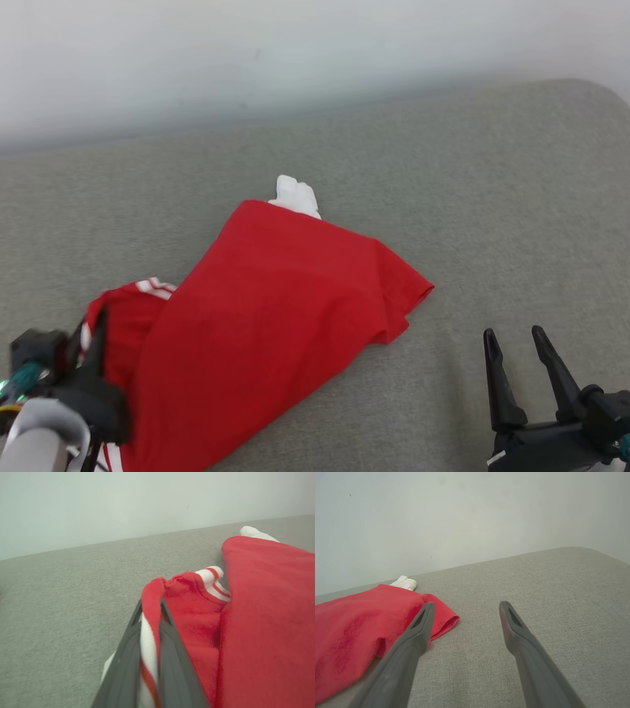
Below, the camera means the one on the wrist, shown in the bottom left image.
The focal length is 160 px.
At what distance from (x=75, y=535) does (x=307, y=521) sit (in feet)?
1.889

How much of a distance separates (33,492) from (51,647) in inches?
15.96

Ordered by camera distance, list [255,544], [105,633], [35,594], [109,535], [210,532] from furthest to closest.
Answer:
1. [109,535]
2. [210,532]
3. [255,544]
4. [35,594]
5. [105,633]

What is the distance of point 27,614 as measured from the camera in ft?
0.583

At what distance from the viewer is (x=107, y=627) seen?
0.161 metres

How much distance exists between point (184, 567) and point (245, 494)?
0.449 meters

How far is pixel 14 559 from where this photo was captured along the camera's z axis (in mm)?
298

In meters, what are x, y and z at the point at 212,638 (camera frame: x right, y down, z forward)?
(0.047, 0.042, 0.138)

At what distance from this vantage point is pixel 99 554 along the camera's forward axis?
27.5 cm

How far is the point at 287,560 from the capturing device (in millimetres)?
203

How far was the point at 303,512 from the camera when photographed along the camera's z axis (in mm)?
607

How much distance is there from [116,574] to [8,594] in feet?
0.512

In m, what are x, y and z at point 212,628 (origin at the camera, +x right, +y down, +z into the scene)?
(0.049, 0.035, 0.143)

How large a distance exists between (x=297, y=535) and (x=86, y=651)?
0.411 m

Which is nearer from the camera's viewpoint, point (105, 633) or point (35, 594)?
point (105, 633)

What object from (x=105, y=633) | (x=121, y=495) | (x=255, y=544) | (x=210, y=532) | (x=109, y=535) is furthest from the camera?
(x=109, y=535)

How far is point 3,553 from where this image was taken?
1.376ft

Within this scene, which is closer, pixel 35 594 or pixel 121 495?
pixel 35 594

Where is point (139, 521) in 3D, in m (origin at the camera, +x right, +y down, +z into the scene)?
(-0.054, -0.204, 0.473)

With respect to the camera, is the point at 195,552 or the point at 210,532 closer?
the point at 195,552

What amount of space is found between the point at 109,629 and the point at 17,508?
43.5 centimetres

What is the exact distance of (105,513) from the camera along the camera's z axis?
433 mm

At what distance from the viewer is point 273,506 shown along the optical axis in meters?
0.559
